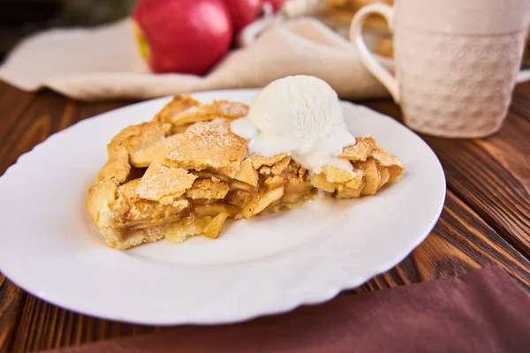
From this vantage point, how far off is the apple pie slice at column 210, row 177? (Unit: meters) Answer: 0.324
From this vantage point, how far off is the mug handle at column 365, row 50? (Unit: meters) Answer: 0.411
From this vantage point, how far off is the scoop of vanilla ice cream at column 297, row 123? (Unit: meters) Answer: 0.331
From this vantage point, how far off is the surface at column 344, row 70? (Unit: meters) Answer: 0.425
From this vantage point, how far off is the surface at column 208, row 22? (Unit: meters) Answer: 0.461
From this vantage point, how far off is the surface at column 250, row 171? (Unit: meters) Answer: 0.321
